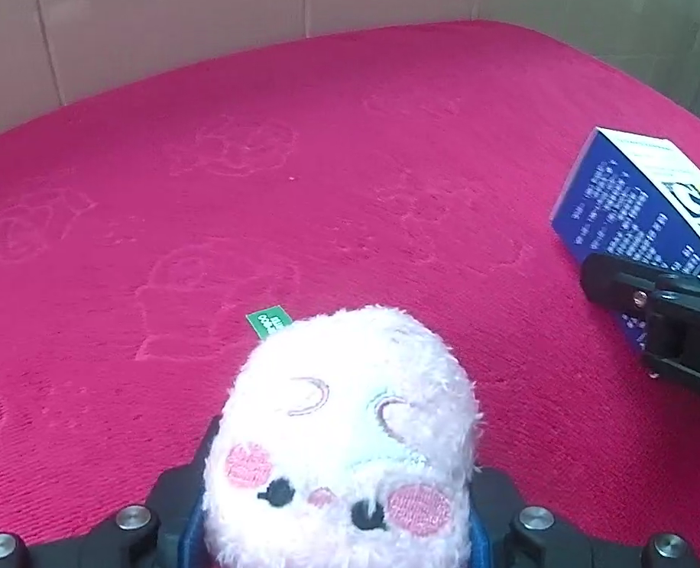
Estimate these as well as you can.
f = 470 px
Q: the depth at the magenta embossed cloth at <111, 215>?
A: About 20.2 cm.
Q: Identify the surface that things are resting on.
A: a bright pink embossed fabric
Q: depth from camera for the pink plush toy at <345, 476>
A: About 7.9 cm.
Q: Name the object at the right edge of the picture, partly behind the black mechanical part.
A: a blue and white box
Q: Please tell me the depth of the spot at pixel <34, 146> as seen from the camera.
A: About 24.7 cm.
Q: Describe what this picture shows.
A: A robot gripper holds a fluffy pale plush toy with pink cheeks over a magenta cloth, with a blue and white box and another black mechanical part off to the right.
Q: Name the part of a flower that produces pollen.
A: the anther
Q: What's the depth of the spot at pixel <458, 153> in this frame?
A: About 25.3 cm.
